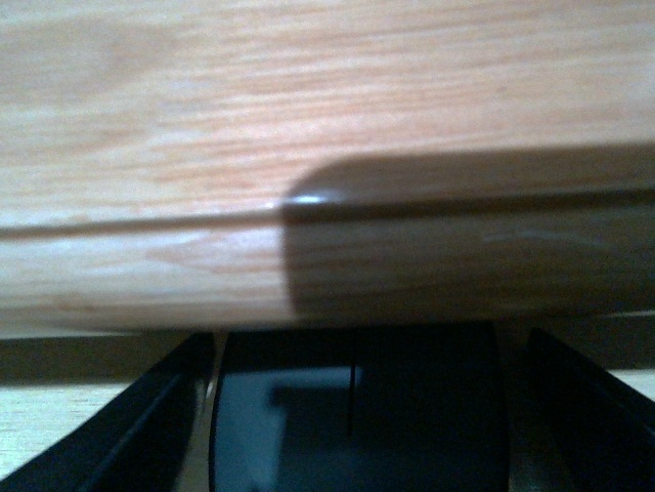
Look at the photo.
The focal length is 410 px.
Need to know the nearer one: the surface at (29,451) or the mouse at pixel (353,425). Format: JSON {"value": "mouse at pixel (353,425)"}
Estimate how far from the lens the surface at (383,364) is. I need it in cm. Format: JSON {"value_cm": 8.2}
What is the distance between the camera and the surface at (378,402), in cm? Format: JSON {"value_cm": 8.0}
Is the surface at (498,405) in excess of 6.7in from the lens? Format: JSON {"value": false}
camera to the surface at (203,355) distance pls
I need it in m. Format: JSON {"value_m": 0.094}
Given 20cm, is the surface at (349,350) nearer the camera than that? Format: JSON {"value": true}
